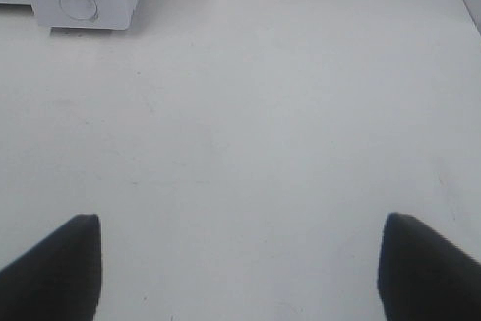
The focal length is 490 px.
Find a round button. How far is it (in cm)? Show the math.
Pixel: (78, 5)
Opposite edges: (60, 5), (96, 5)
Size in pixels = 96 - 60 = 36 px
True size ≈ 3.5 cm
Distance = focal length × true size / size in pixels = 490 × 3.5 / 36 = 47.6 cm
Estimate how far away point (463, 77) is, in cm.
52.1
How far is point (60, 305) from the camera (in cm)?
9.4
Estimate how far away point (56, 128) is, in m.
0.448
